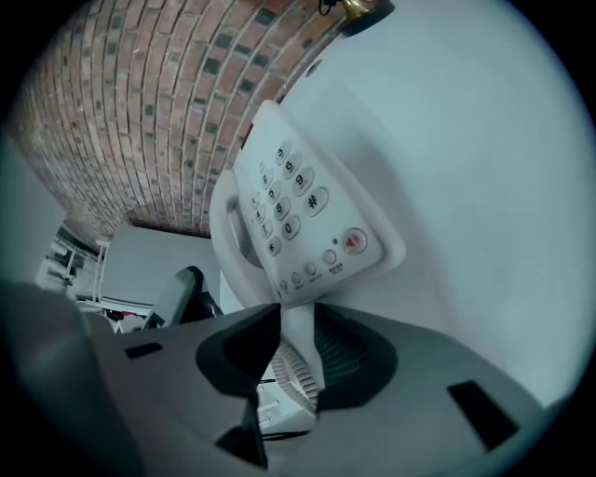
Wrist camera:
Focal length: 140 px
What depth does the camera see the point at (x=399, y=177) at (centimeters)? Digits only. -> 8.1
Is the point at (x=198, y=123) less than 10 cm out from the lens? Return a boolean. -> False
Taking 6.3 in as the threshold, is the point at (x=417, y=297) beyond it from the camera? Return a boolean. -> False
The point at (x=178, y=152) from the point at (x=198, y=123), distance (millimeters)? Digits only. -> 154
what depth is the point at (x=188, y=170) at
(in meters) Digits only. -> 0.472
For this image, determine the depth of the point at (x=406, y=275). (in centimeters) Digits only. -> 7.3
